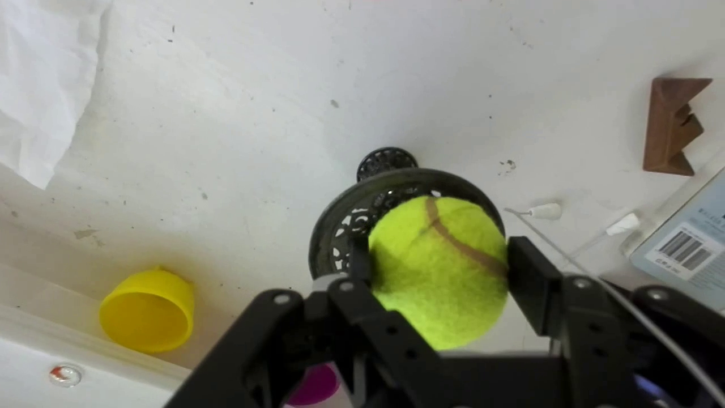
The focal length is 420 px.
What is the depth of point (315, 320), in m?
0.116
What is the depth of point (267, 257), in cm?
30.0
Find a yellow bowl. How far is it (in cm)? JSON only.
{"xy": [147, 307], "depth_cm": 29.9}
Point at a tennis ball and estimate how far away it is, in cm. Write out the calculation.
Pixel: (436, 241)
Edges: (434, 197), (444, 348)
Size in pixels = √((444 - 434)² + (348 - 197)²) = 151 px
Actual size ≈ 5.7 cm
Depth = focal length · actual size / size in pixels = 420 · 5.7 / 151 = 15.9 cm
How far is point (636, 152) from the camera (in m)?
0.273
